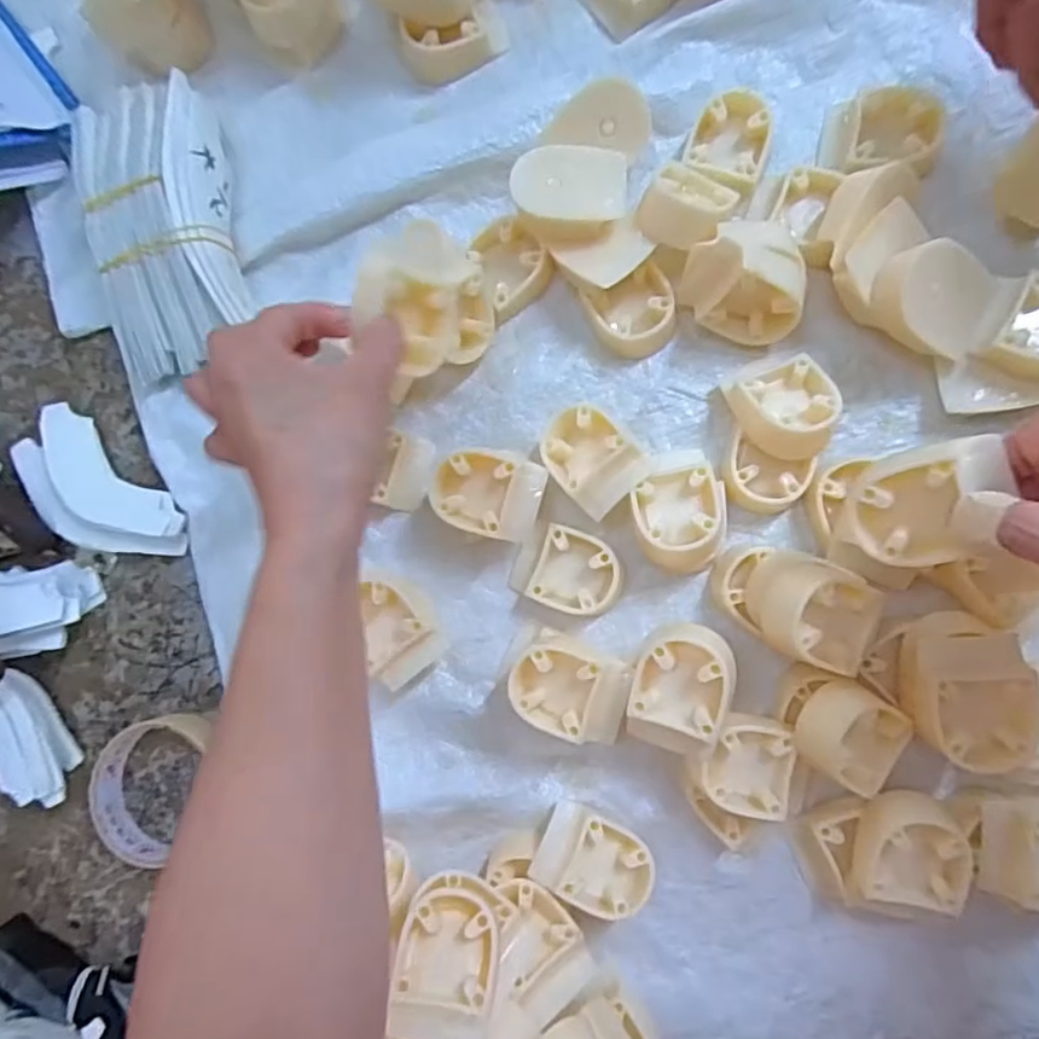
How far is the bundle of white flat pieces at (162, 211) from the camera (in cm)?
43.0
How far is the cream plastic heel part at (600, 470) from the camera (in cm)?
39.4
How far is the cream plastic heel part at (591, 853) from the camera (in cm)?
38.0
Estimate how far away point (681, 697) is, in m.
0.333
